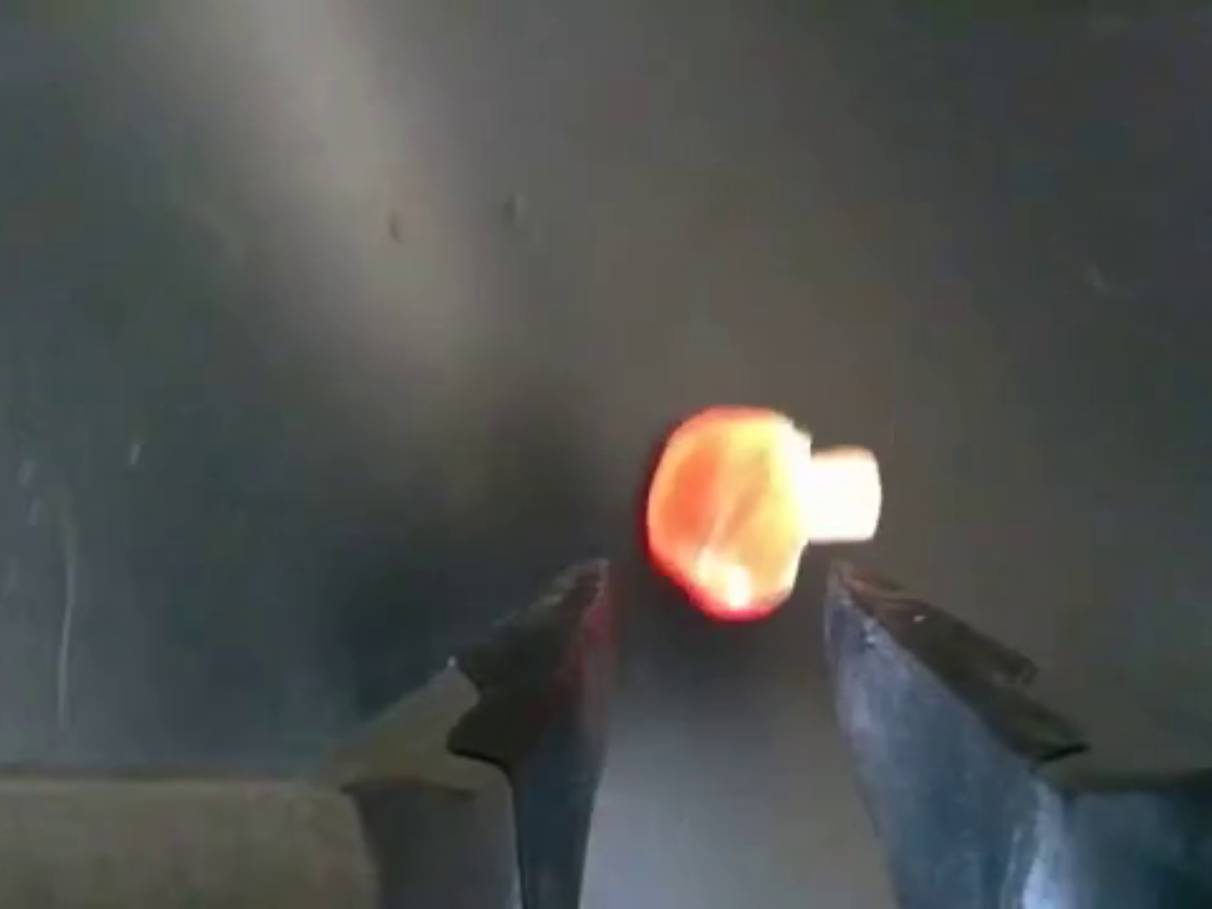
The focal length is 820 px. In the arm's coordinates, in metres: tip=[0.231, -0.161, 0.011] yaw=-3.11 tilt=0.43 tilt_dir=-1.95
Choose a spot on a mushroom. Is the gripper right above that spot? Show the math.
Mushroom: at (753, 513)
Spot straight below the gripper: (706, 593)
Gap right in the picture ≈ 0.007 m
Gap up in the picture ≈ 0.012 m
Picture right, in the arm's axes = (cos(yaw), sin(yaw)) = (cos(-3.11), sin(-3.11)) = (-1.000, -0.032)
Picture up, in the arm's axes = (-sin(yaw), cos(yaw)) = (0.032, -1.000)
Move = gap right × picture right + gap up × picture up = 0.007 × (-1.000, -0.032) + 0.012 × (0.032, -1.000) = (-0.007, -0.012) m
New position = tip + move = (0.231, -0.161) + (-0.007, -0.012) = (0.224, -0.173) m
Length of the move = √((-0.007)² + (-0.012)²) = 0.014 m
Lined up (within 0.02 m)? 0.014 < 0.02, so yes
